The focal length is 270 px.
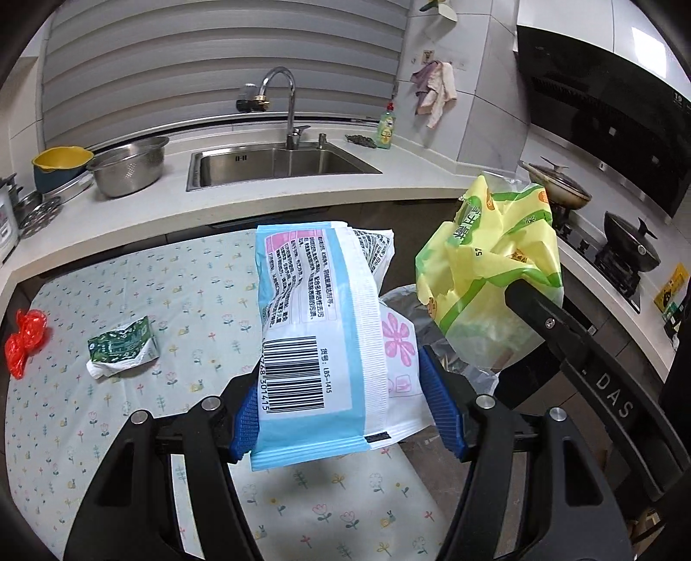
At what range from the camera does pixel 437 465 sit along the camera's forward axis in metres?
0.84

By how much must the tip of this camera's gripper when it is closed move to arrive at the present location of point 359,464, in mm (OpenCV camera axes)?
(15, 168, 111)

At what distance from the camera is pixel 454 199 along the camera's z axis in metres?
0.88

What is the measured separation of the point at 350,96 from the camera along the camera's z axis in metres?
1.03

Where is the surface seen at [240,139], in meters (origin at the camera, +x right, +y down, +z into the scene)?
(-0.424, -0.563, 0.896)

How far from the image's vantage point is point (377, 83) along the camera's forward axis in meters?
1.03

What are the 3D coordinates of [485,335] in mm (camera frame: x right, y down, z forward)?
(87, 35, 149)

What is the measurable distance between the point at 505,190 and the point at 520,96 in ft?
4.06

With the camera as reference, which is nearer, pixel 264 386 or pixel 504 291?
pixel 264 386

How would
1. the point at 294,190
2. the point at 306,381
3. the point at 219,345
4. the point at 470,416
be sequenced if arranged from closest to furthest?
the point at 470,416, the point at 306,381, the point at 219,345, the point at 294,190

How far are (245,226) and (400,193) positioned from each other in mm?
434

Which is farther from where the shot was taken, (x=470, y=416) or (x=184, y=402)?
(x=184, y=402)

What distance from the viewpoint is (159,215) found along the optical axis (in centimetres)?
44.9

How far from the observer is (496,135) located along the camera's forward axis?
94.1 centimetres

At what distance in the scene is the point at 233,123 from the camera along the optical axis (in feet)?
2.91

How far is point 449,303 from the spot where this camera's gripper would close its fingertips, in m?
0.08

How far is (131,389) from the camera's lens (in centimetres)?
24.6

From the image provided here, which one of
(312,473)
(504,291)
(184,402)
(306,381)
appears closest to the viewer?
(306,381)

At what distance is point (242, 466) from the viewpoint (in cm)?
21.9

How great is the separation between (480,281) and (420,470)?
1031mm

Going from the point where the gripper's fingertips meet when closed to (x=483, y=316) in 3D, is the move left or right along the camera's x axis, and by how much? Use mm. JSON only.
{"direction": "right", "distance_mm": 86}

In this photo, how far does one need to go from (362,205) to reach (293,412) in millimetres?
673

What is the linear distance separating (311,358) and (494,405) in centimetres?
6.5

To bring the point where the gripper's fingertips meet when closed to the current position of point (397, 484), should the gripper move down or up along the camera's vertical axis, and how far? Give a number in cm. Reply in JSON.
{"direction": "down", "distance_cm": 18.9}

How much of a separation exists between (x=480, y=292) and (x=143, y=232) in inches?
23.53

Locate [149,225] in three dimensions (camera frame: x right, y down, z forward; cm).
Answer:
(-41.2, -11.4, 43.7)

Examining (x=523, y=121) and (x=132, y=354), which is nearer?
(x=132, y=354)
